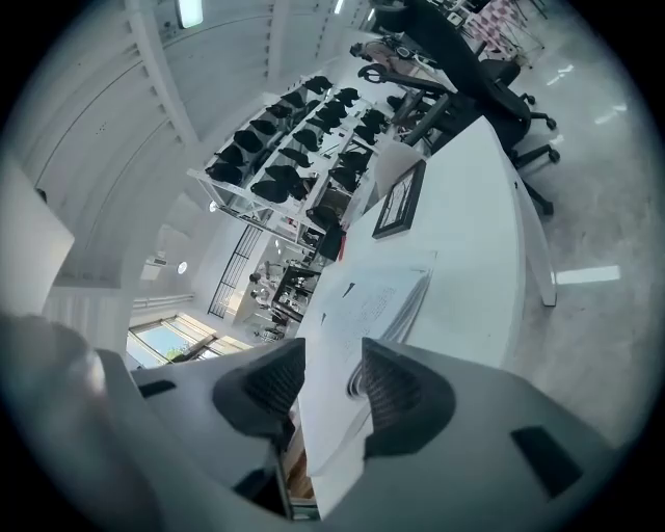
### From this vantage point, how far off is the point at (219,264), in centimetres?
493.5cm

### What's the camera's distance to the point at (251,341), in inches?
174.2in

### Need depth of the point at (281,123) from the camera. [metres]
1.167m

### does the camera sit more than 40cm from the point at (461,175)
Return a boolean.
False

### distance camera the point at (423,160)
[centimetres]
24.2cm

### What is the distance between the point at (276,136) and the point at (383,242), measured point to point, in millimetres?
1656mm

